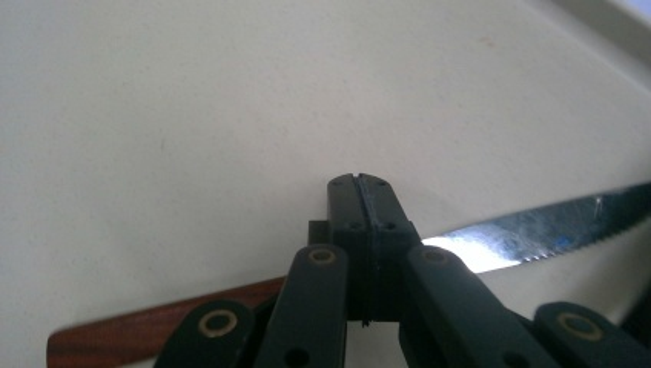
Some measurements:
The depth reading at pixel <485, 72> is 12.0 cm.
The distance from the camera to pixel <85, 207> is 12.6 cm.
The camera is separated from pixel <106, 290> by 11.8 cm.
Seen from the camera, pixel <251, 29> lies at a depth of 13.5 cm.
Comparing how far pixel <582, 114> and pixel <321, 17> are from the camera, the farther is pixel <321, 17>.
